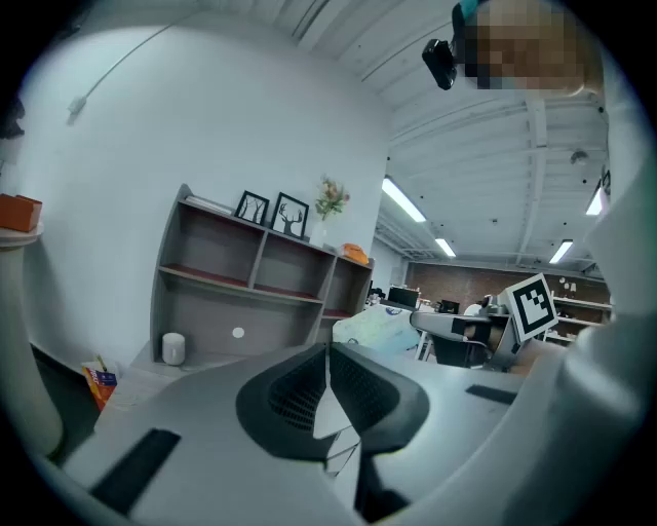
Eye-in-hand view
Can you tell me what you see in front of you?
I see an indoor space with a grey shelf unit against a white wall, decorated with framed pictures and flowers, and an office-like area with desks and long ceiling lights further back.
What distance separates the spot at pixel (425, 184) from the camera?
2.079m
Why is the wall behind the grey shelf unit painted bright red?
It isn't red; the wall behind the shelf unit is white.
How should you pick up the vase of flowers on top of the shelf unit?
Grip the vase gently around its body, keep it upright, and avoid crushing the flowers.
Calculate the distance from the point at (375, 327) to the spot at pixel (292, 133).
0.929m
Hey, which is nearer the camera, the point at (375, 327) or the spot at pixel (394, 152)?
the point at (375, 327)
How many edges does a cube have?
A cube has twelve edges.
